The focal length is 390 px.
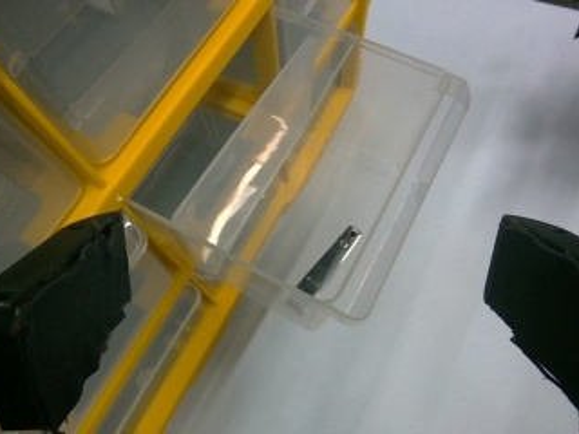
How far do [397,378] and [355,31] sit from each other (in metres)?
0.280

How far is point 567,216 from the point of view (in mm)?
354

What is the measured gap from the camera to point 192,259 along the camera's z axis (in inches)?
7.45

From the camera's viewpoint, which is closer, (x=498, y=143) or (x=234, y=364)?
(x=234, y=364)

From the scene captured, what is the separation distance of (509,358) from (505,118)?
230mm

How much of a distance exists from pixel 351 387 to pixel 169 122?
245mm

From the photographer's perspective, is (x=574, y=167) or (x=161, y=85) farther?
(x=574, y=167)

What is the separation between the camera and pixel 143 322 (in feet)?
0.677

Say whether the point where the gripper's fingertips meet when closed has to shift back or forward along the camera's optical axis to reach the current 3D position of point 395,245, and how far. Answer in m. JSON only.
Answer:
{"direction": "forward", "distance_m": 0.032}

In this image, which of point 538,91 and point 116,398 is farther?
point 538,91

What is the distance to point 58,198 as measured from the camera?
0.130 metres

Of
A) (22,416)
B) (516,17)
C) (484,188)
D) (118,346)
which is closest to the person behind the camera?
(22,416)

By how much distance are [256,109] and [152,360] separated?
0.151 metres

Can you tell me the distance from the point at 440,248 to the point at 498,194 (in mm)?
78

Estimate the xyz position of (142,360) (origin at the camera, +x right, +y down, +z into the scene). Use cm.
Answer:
(-8.1, 7.9, 21.2)

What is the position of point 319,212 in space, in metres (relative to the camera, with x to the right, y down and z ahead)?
(0.027, -0.004, 0.363)

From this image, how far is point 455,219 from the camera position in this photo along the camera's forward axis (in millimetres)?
356

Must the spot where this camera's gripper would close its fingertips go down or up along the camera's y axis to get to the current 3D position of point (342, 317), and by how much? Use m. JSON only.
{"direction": "down", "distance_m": 0.027}

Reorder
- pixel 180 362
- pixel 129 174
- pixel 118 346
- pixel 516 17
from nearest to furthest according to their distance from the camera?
pixel 129 174 < pixel 118 346 < pixel 180 362 < pixel 516 17

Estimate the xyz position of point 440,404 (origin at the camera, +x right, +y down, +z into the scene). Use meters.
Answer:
(0.112, 0.140, 0.297)

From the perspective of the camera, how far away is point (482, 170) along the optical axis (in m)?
0.375

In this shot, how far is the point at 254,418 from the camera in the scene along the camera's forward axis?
296mm

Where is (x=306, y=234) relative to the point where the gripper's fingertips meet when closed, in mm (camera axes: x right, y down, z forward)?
(11, 8, 241)

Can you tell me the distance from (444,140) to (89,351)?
150mm

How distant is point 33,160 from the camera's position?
0.119 meters

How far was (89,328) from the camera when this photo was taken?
0.073 m

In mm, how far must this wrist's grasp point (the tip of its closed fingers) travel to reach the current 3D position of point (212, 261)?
62
